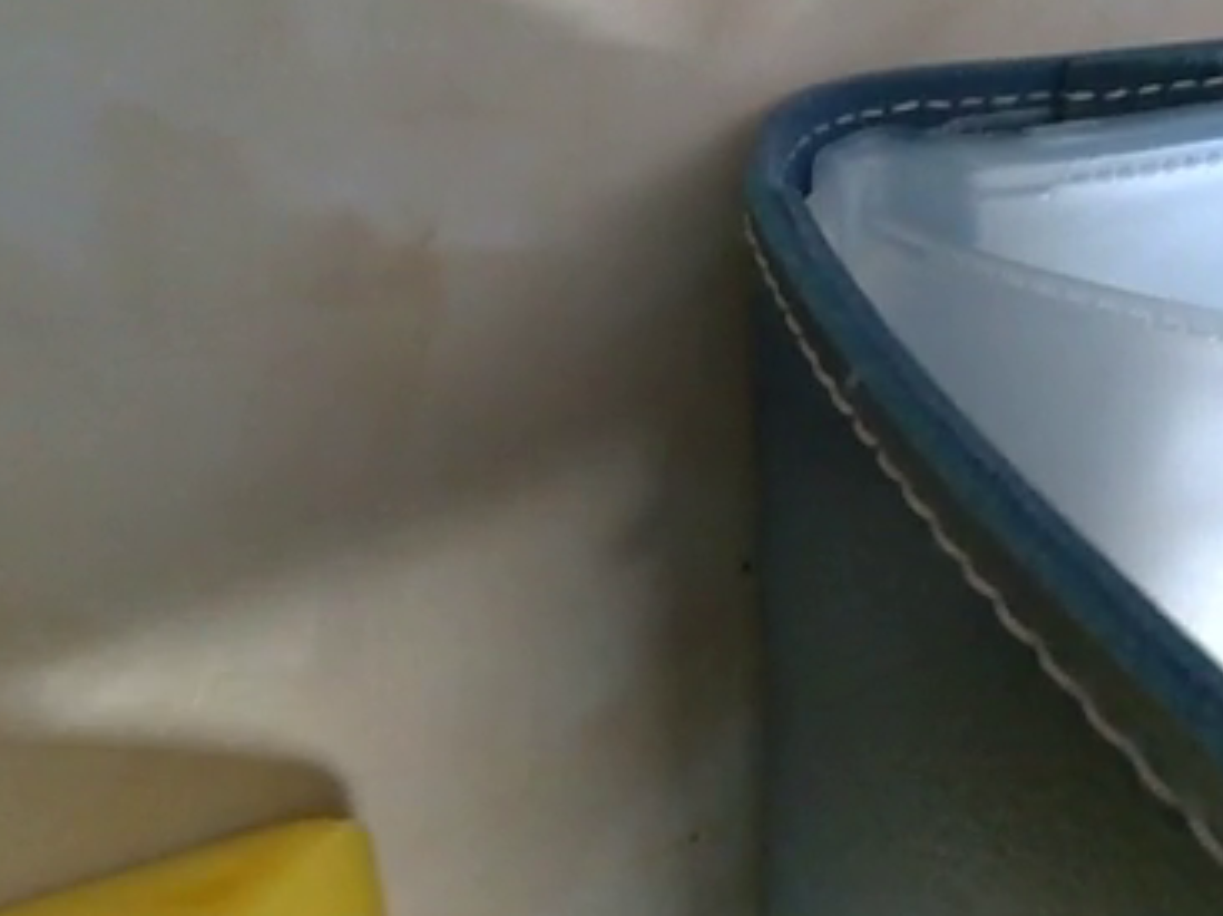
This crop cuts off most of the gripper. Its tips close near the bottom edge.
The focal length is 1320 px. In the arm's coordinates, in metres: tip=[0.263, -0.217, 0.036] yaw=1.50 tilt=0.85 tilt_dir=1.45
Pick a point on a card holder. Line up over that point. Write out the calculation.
Card holder: at (1171, 456)
Spot straight below the gripper: (784, 895)
Gap right in the picture ≈ 0.041 m
Gap up in the picture ≈ 0.020 m
Picture right, in the arm's axes = (cos(yaw), sin(yaw)) = (cos(1.50), sin(1.50)) = (0.071, 0.997)
Picture up, in the arm's axes = (-sin(yaw), cos(yaw)) = (-0.997, 0.071)
Move = gap right × picture right + gap up × picture up = 0.041 × (0.071, 0.997) + 0.020 × (-0.997, 0.071) = (-0.017, 0.042) m
New position = tip + move = (0.263, -0.217) + (-0.017, 0.042) = (0.246, -0.175) m
Distance to move = √((-0.017)² + 0.042²) = 0.045 m
Lined up before the move (within 0.02 m)? 0.045 ≥ 0.02, so no
